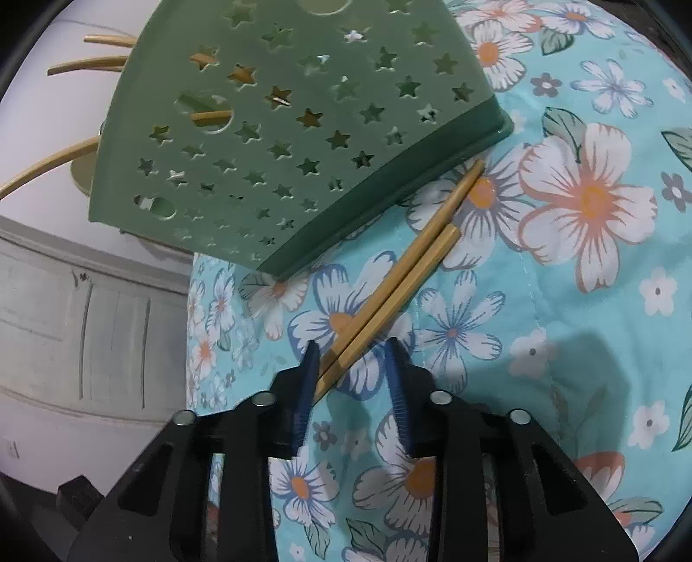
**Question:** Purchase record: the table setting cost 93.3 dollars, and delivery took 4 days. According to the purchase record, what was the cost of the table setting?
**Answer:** 93.3 dollars

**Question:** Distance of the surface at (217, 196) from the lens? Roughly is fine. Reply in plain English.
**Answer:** The surface at (217, 196) is at a depth of 100 mm.

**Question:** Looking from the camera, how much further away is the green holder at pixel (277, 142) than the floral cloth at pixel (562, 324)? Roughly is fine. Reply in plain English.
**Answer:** Seen from the camera, the green holder at pixel (277, 142) lies further off than the floral cloth at pixel (562, 324) by about 21 mm.

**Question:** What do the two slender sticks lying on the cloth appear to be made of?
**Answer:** Wood or bamboo

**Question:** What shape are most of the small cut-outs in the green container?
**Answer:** Five-pointed stars

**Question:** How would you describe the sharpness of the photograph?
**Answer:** The image is somewhat soft, with limited fine detail.

